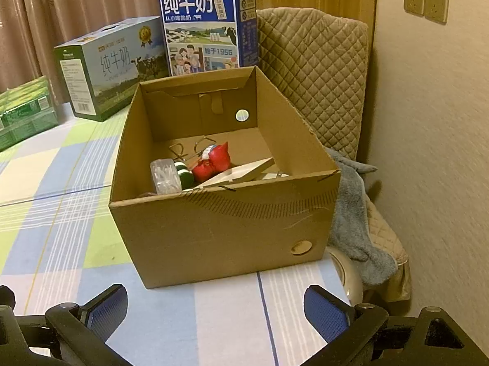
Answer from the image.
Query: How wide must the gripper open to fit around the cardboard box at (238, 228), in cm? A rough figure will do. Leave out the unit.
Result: 22
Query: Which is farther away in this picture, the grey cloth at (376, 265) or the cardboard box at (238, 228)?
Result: grey cloth
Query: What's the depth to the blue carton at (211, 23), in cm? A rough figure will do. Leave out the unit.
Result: 61
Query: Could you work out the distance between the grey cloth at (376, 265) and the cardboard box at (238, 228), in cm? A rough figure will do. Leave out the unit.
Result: 53
